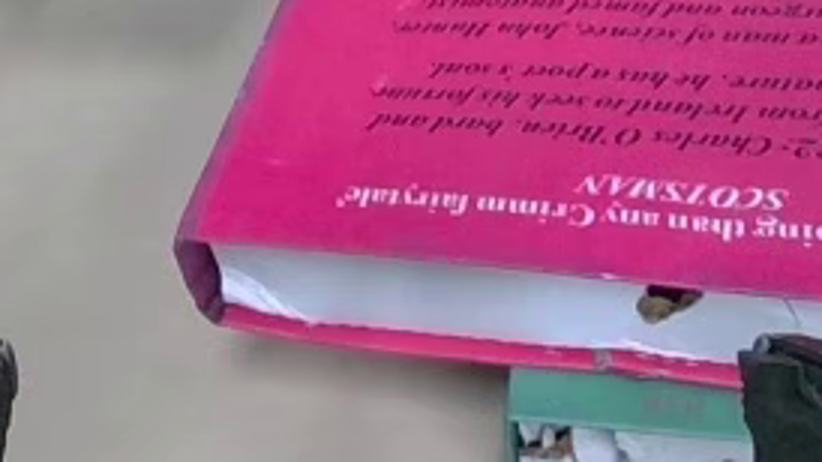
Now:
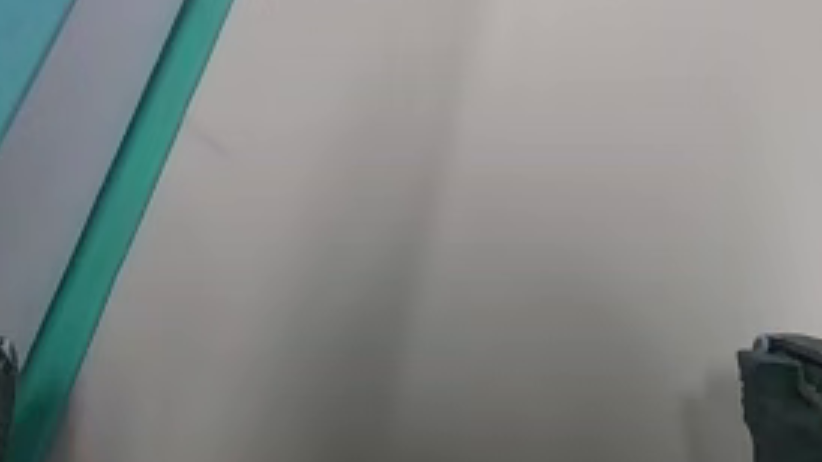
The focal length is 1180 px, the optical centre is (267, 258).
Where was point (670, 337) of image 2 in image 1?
out of view
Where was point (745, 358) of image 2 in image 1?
on the gripper
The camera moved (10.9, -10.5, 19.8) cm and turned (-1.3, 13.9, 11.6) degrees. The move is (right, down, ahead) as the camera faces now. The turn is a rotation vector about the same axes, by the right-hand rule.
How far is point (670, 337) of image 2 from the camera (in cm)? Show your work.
Same point in image 1: out of view, so can't triangulate
Depth ≈ 11.8 cm
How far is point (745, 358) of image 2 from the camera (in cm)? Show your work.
Same point in image 1: it moves with the camera, so can't triangulate
Depth ≈ 9.8 cm
